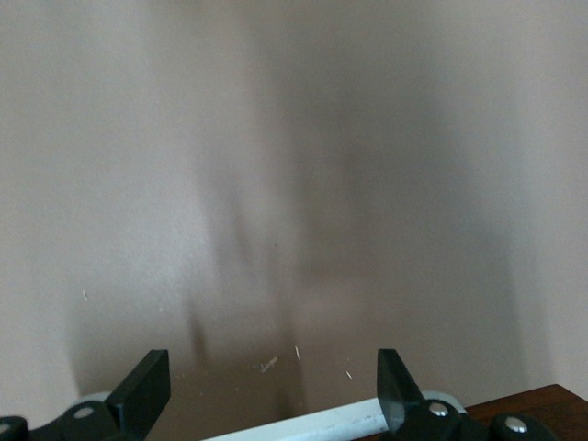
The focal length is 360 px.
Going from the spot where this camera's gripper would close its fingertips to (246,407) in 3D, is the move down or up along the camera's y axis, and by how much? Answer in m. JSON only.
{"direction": "down", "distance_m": 0.084}

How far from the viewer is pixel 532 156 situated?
0.29 metres

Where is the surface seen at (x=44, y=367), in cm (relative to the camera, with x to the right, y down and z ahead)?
(-18.9, 10.8, 26.5)

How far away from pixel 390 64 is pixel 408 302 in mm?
190

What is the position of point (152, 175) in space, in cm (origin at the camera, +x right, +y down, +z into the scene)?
(-10.7, -3.6, 26.3)

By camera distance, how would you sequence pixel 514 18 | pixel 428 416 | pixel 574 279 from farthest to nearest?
pixel 574 279
pixel 514 18
pixel 428 416

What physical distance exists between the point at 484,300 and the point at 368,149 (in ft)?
0.53

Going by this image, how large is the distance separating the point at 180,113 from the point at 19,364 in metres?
0.22

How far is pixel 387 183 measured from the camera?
0.28 meters

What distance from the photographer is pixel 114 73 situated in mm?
256

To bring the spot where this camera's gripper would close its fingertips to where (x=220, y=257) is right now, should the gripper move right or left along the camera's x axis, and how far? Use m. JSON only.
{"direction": "left", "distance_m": 0.048}

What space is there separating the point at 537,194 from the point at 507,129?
61 millimetres

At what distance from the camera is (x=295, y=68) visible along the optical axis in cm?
26.9

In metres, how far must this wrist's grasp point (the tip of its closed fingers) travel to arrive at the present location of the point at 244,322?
0.12

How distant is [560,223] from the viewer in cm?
30.0

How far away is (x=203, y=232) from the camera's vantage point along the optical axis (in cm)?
27.0

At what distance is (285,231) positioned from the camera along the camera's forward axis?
0.28 metres

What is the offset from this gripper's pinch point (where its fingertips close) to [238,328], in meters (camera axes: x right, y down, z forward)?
(-0.035, 0.019, 0.114)

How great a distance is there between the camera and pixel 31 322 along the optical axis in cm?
26.1

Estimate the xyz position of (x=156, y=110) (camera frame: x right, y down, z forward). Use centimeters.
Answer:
(-10.3, -8.4, 26.1)

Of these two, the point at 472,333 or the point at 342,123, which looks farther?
the point at 472,333

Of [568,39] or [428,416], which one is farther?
[568,39]

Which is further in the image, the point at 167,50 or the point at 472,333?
the point at 472,333

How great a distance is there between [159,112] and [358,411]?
0.767 feet

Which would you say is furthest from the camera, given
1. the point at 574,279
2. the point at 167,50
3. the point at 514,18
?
the point at 574,279

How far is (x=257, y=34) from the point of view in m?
0.27

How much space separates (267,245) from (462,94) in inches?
7.78
